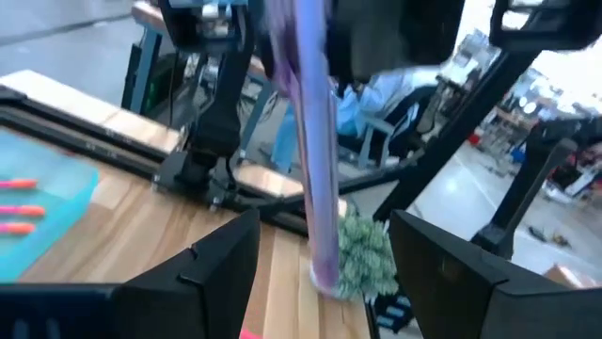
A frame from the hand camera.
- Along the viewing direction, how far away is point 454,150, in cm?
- 48.3 cm
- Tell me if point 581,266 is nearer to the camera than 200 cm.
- no
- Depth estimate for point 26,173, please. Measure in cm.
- 44.8 cm
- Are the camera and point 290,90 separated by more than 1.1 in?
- yes
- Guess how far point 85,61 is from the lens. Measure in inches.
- 94.4 in
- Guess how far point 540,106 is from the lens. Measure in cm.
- 441.4 cm
